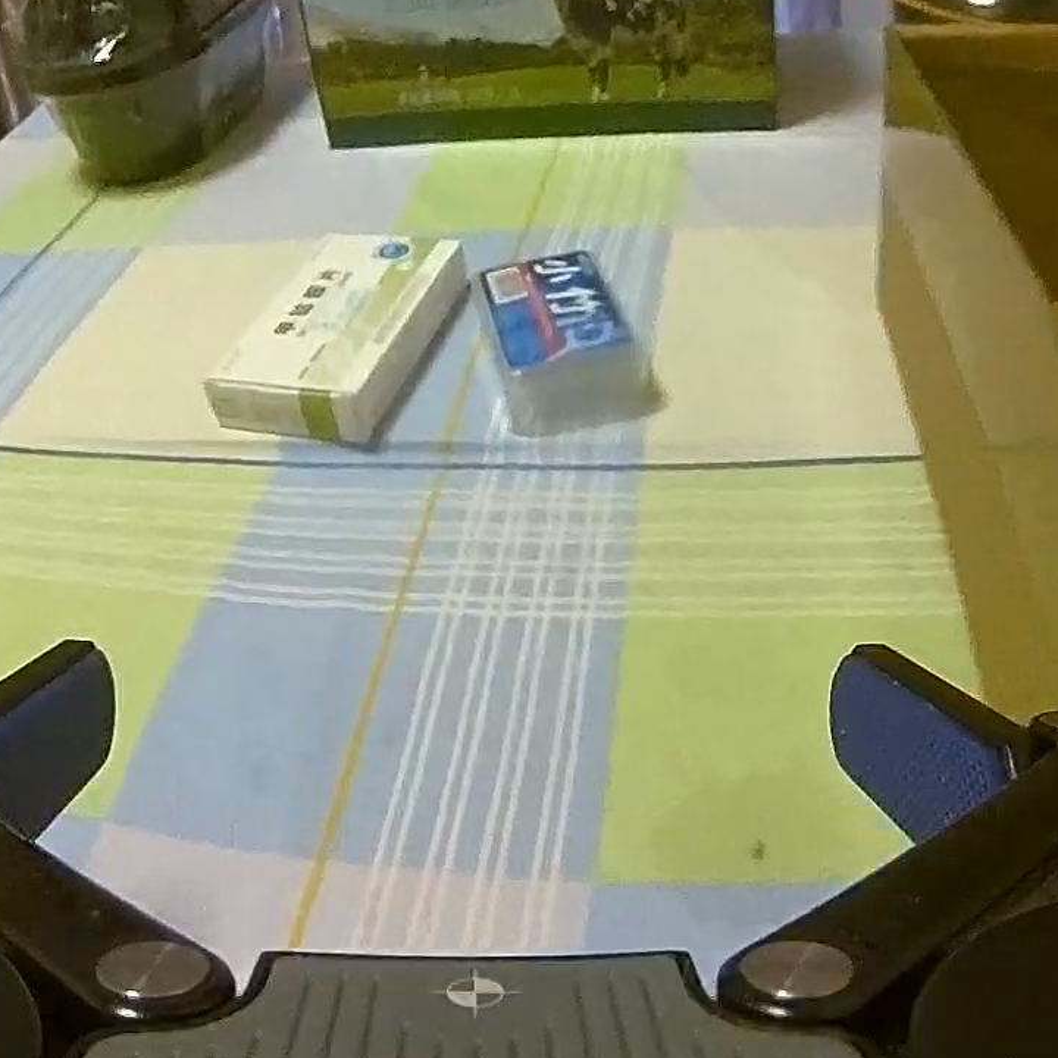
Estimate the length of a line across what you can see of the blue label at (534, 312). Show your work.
Real size ~ 4.7 cm
Edge pixels: (494, 323), (609, 294)
Size in the image = sqrt((609 - 494)**2 + (323 - 294)**2) = 119 px
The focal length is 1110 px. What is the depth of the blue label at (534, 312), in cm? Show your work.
Distance = focal length * real size / size in the image = 1110 * 4.7 / 119 = 43.8 cm
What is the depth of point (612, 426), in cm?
41.5
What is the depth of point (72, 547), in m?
0.40
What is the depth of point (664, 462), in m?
0.40
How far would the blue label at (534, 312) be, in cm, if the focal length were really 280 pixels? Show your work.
Distance = focal length * real size / size in the image = 280 * 4.7 / 119 = 11.1 cm
